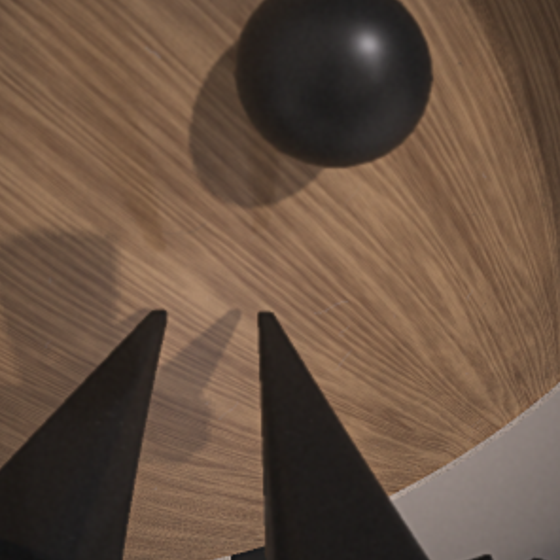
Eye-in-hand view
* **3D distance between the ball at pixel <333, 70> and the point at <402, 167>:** 6.9cm.
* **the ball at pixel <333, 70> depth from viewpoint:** 5.4cm.
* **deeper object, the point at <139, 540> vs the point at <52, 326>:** The point at <139, 540>.
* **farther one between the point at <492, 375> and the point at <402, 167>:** The point at <492, 375>.
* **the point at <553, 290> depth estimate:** 19.0cm.
